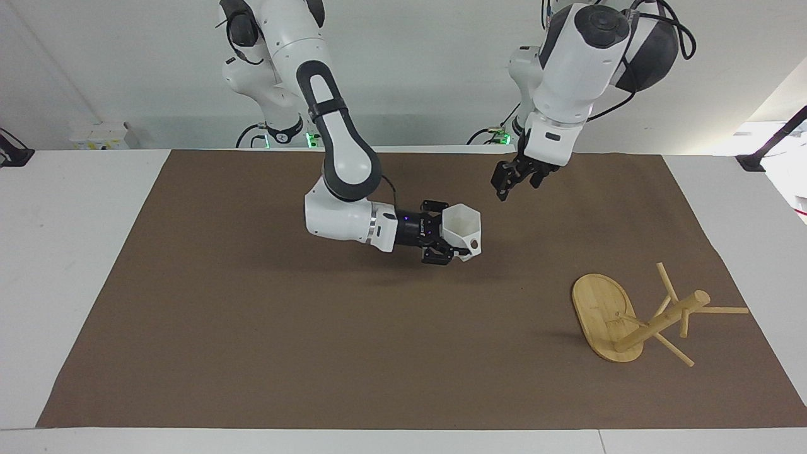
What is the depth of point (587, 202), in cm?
112.5
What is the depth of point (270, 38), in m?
0.725
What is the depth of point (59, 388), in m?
0.809
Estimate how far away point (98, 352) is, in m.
0.858
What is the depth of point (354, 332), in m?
0.897
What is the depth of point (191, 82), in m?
1.698
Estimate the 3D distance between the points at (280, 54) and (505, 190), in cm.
48.5
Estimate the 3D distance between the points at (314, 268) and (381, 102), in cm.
109.2
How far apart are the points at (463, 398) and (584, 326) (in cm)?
33.3
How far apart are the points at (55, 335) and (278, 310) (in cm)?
49.5
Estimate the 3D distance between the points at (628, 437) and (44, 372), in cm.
122.6
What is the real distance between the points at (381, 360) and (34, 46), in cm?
185.6
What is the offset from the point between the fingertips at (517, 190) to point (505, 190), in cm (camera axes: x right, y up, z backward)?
-3.7, -0.4, 5.6
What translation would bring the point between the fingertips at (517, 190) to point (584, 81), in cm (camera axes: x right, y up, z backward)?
1.1, 11.8, 26.2
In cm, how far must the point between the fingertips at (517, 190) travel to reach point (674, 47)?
32.6
